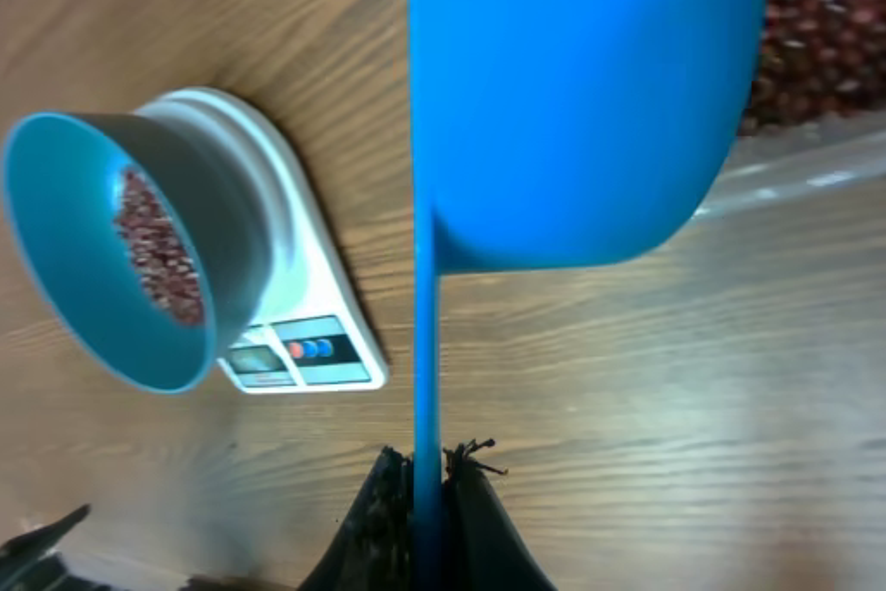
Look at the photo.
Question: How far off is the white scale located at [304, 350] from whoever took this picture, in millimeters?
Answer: 393

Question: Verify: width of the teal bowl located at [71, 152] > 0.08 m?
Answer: yes

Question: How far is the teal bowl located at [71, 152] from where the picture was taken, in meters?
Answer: 0.335

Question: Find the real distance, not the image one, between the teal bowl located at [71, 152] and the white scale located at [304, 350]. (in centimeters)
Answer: 18.9

